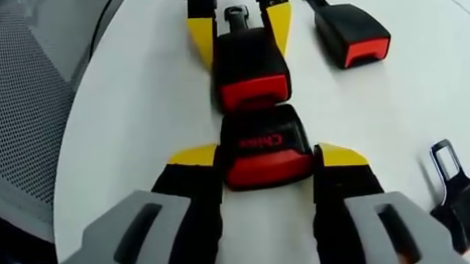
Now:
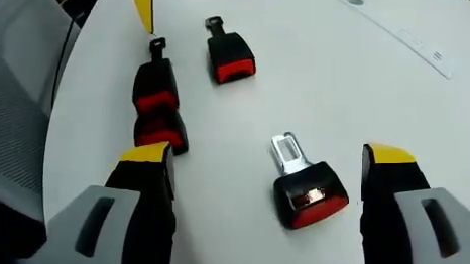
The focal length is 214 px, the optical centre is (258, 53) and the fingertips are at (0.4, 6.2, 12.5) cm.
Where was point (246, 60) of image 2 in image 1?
[381, 40]
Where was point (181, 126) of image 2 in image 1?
[300, 124]
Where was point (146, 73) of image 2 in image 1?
[232, 48]
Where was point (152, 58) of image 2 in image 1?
[231, 29]
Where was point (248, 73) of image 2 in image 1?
[377, 57]
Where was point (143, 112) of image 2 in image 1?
[238, 102]
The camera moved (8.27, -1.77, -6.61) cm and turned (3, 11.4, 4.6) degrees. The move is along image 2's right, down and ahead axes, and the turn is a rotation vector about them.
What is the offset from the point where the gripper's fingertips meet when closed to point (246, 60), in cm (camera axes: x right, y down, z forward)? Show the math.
Match in image 1: (381, 40)
Lens distortion: too large to triangulate
Depth ≈ 24.6 cm
Right of the camera = (x - centre x) · depth / focal length = (246 - 258) · 24.6 / 214 = -1.4 cm
Down from the camera = (y - centre y) · depth / focal length = (60 - 53) · 24.6 / 214 = 0.8 cm
Offset = (right, down, depth) - fingertips = (-1.4, 0.8, 24.6) - (0.4, 6.2, 12.5) = (-1.8, -5.4, 12.1) cm
Is that point where the fingertips would close? no
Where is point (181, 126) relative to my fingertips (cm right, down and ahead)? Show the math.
Match in image 1: (300, 124)
Lens distortion: too large to triangulate
Depth ≈ 18.3 cm
Right of the camera ≈ -7.3 cm
Down from the camera ≈ 6.9 cm
Offset = (right, down, depth) - fingertips = (-7.3, 6.9, 18.3) - (0.4, 6.2, 12.5) = (-7.7, 0.7, 5.8) cm
Is that point where the fingertips would close? no
